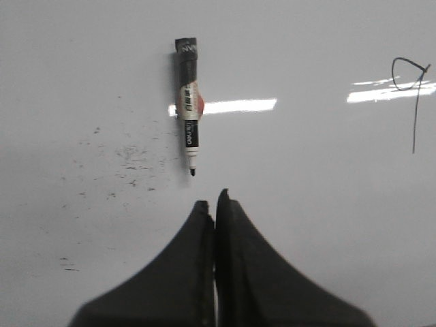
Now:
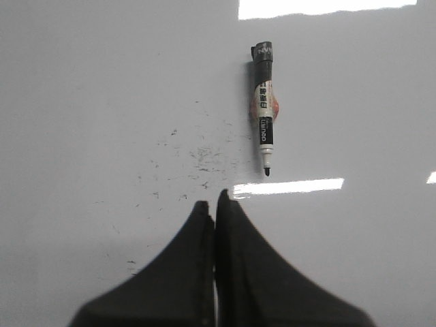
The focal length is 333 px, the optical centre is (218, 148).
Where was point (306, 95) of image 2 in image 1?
[231, 89]
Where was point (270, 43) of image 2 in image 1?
[194, 39]
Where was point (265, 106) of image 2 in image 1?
[190, 109]
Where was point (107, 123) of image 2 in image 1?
[21, 123]
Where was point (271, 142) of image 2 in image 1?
[196, 145]
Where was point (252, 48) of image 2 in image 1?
[176, 40]
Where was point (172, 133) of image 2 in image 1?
[95, 131]
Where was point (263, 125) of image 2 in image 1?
[188, 128]
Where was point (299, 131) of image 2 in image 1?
[223, 126]
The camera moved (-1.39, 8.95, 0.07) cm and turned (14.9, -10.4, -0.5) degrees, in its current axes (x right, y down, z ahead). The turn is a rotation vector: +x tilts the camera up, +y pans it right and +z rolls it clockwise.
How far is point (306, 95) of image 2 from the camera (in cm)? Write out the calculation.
In image 1: (231, 89)
Lens distortion: small
Without the rotation = (231, 89) rotated by (-14.9, 10.4, 0.5) degrees = (293, 177)
Parallax in y = 177 - 95 = 82 px
Pixels from centre = 177 - 148 = 29 px
Depth = (focal length * move down - pixels from centre * move ahead) / parallax = (333 * 8.95 - 29 * 0.07) / 82 = (2980.35 - 2.03) / 82 = 2978.32 / 82 = 36.3 cm
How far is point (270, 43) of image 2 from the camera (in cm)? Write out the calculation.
In image 1: (194, 39)
Lens distortion: small
Without the rotation = (194, 39) rotated by (-14.9, 10.4, 0.5) degrees = (255, 129)
Parallax in y = 129 - 43 = 86 px
Pixels from centre = 129 - 148 = -19 px
Depth = (focal length * move down - pixels from centre * move ahead) / parallax = (333 * 8.95 - (-19) * 0.07) / 86 = (2980.35 - (-1.33)) / 86 = 2981.68 / 86 = 34.7 cm
